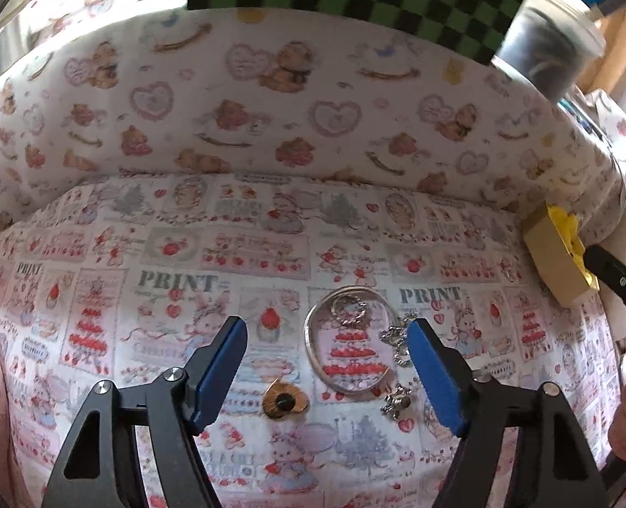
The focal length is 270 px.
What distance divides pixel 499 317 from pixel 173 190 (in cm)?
28.4

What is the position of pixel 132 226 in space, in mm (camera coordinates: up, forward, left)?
(20, 166, 135)

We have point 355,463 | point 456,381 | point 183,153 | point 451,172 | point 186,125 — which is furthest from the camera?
point 451,172

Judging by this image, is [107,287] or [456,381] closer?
[456,381]

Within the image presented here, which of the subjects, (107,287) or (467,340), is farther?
(467,340)

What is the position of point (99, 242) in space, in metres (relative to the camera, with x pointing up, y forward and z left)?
(0.008, 0.156, 0.162)

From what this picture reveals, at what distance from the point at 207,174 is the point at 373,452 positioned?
230 millimetres

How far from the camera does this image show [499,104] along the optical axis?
0.477ft

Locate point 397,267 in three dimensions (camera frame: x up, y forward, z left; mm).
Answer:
(-10, 189, -62)

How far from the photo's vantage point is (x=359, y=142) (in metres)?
0.190

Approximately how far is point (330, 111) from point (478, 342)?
0.198 metres

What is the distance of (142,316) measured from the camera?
0.444 feet

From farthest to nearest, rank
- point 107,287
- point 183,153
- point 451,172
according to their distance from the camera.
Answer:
point 451,172 → point 183,153 → point 107,287

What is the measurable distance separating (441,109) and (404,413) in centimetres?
20.7

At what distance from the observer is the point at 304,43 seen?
0.393ft

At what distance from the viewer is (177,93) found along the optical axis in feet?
0.453

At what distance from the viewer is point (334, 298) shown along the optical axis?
0.548 feet

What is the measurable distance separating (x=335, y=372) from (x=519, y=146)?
0.245m

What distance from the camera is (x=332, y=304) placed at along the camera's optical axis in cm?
16.5

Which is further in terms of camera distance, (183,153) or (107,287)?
(183,153)

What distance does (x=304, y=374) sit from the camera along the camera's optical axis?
5.51 inches

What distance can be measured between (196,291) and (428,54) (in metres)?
0.206

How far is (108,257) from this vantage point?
151 mm
